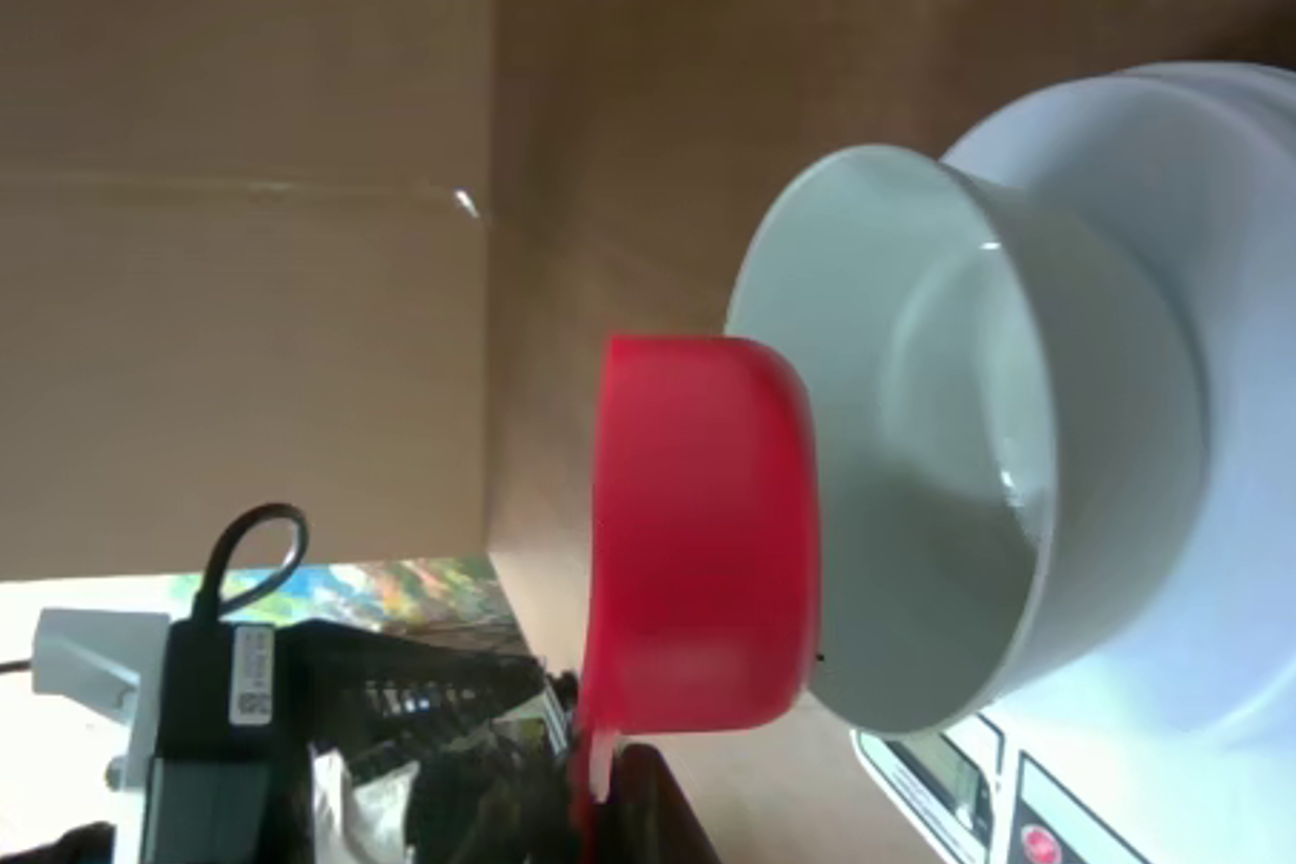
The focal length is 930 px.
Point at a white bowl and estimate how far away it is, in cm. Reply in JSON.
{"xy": [977, 336], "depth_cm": 21.8}
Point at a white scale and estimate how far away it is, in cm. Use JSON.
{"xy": [1168, 805], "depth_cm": 19.5}
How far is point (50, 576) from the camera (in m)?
0.978
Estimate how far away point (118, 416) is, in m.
0.935
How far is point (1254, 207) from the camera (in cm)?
15.6
